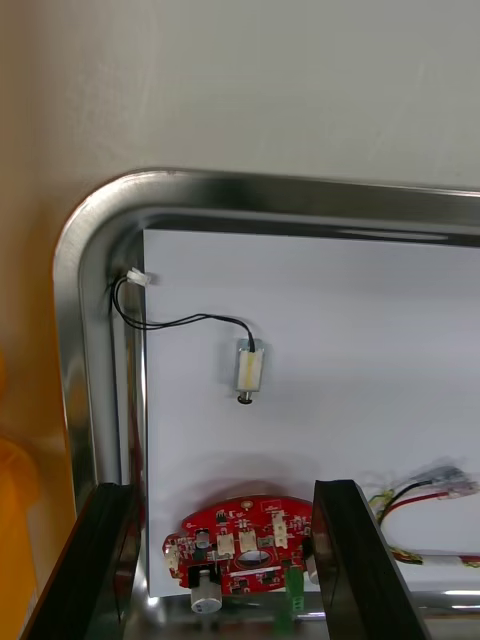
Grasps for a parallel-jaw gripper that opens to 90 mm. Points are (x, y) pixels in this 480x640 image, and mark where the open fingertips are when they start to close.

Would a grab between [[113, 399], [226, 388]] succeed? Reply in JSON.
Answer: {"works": false, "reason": "misses"}

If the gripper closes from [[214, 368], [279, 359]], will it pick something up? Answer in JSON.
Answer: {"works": true}

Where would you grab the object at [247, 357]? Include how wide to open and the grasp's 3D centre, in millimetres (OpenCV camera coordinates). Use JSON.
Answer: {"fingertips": [[205, 363], [286, 353]], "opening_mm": 36, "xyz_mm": [7, 21, 174]}

